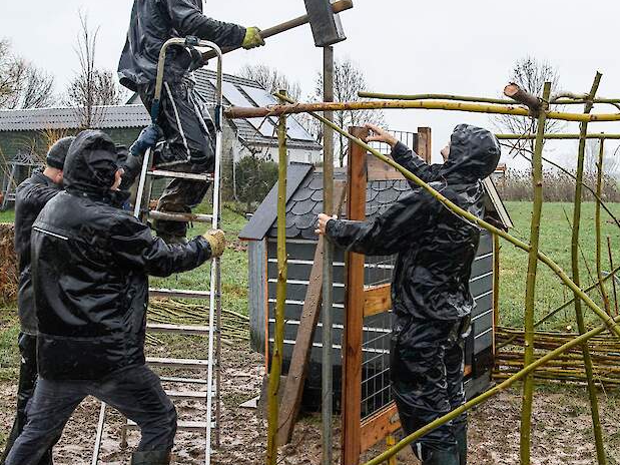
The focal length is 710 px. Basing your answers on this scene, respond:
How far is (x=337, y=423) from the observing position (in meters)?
5.80

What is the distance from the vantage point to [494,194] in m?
6.53

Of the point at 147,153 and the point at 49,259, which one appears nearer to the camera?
the point at 49,259

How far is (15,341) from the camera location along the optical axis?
831cm

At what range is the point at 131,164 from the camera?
4.21 metres

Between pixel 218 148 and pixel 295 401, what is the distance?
2134mm

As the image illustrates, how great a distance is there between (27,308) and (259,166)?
18.0 m

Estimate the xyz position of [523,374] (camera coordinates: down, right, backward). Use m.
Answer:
(0.50, 0.76, -2.48)

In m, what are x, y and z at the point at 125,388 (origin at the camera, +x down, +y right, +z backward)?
(0.78, -0.92, -3.62)

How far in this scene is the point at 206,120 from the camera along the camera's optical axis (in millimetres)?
4445

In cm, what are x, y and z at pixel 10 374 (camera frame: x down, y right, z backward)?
(139, -292, -716)

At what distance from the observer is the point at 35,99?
43.7 metres

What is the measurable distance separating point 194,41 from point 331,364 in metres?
2.09

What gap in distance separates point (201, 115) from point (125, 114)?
2380 cm

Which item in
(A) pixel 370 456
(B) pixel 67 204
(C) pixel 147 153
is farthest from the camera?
(A) pixel 370 456

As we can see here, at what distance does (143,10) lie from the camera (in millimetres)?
4267

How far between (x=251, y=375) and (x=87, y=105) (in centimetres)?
961

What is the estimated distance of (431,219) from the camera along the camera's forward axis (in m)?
3.88

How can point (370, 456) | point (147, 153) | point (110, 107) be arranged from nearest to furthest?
point (147, 153) < point (370, 456) < point (110, 107)

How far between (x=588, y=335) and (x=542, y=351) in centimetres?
508

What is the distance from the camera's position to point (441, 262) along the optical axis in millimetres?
3983

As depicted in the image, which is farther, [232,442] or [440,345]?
[232,442]
